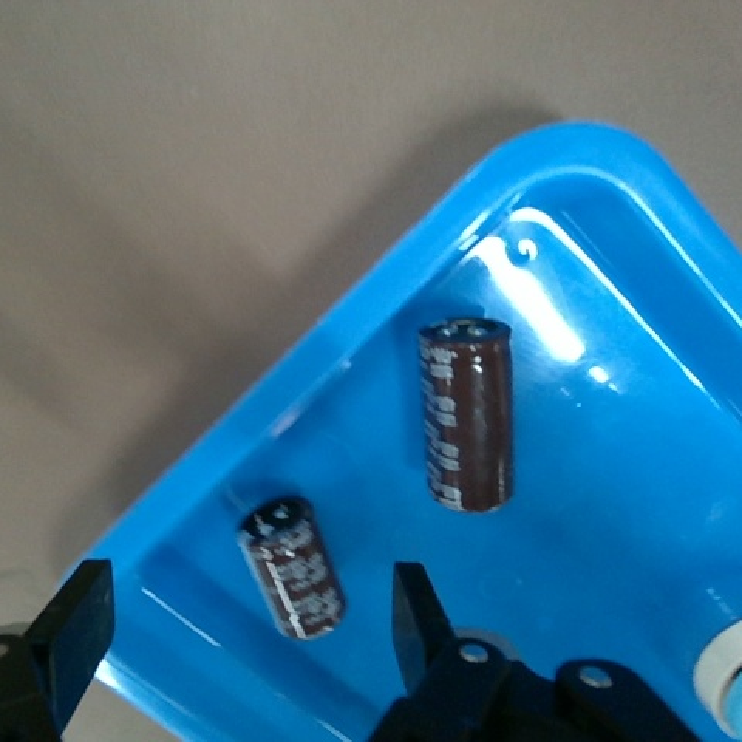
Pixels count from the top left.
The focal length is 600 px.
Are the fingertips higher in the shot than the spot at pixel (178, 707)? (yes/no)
yes
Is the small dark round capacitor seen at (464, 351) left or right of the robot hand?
right
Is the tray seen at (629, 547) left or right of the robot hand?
right
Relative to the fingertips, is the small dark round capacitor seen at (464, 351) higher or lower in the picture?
higher
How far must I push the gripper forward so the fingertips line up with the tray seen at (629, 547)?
7.2 cm
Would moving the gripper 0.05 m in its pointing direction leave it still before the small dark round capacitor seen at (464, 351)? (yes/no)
no
